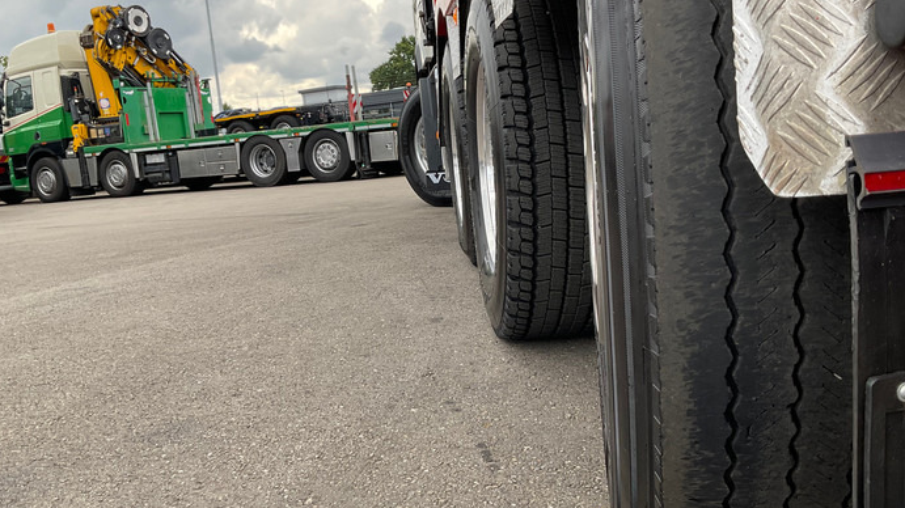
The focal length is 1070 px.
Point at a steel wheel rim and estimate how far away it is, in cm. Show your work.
Position in the image: (485, 170)
Opposite edges: (480, 66), (490, 270)
Apparent size = √((490 − 480)² + (270 − 66)²) = 204 px
Real size ≈ 64.2 cm
Depth = focal length × real size ÷ apparent size = 1070 × 64.2 ÷ 204 = 336.7 cm
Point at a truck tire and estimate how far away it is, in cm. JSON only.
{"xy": [528, 166], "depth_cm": 276.8}
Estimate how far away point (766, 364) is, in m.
1.724
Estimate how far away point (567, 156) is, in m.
2.773
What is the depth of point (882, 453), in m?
1.608
